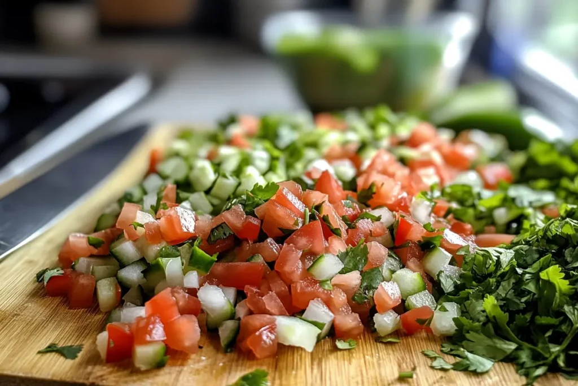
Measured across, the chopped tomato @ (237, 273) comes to 1cm.
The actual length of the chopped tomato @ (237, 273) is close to 2cm.
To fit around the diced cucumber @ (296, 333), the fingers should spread 1cm.
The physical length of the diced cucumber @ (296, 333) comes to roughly 2cm.
